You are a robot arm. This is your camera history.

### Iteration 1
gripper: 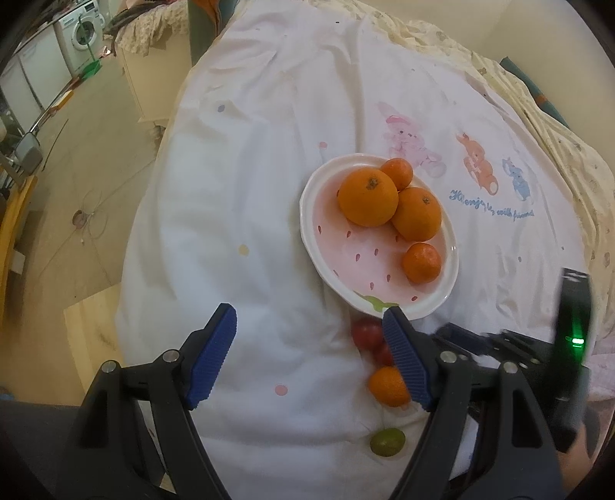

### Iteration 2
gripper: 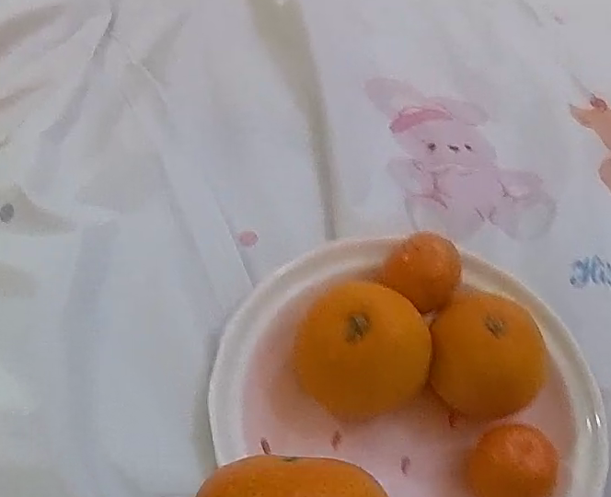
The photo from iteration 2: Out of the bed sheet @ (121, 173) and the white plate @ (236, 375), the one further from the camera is the bed sheet.

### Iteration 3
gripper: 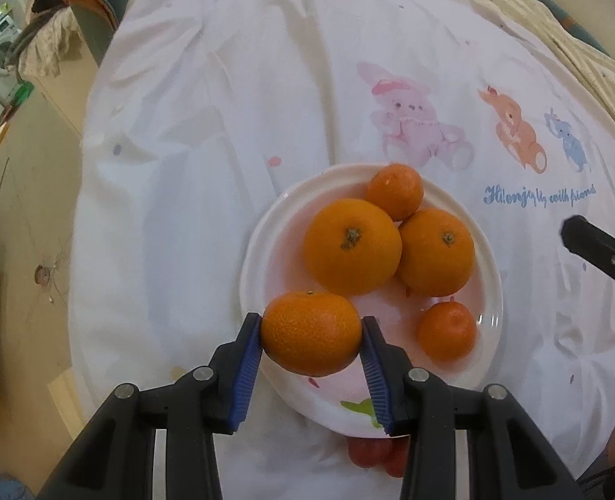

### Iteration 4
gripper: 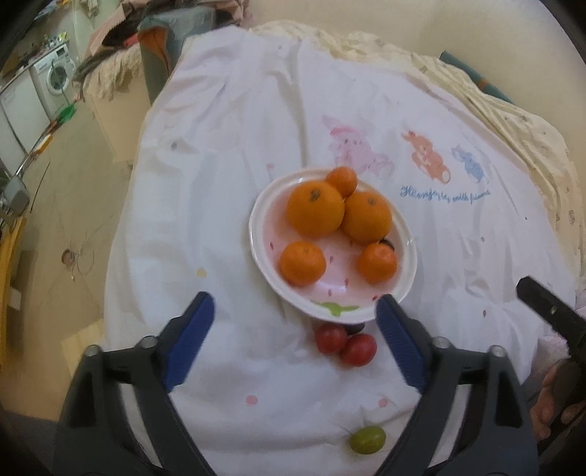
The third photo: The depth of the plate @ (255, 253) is 17 cm.
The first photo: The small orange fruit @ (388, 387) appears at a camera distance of 17 cm.
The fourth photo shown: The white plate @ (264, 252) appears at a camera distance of 22 cm.
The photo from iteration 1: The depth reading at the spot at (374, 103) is 34 cm.
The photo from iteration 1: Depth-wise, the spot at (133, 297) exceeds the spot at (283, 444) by 4 cm.
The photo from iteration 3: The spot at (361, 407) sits 16 cm from the camera.
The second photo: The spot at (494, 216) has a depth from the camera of 35 cm.
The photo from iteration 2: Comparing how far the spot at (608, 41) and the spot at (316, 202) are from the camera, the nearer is the spot at (316, 202).
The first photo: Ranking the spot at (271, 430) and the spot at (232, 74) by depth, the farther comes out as the spot at (232, 74).
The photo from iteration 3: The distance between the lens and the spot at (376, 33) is 29 cm.
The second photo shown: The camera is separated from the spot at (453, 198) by 36 cm.
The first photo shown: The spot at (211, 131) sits 23 cm from the camera.
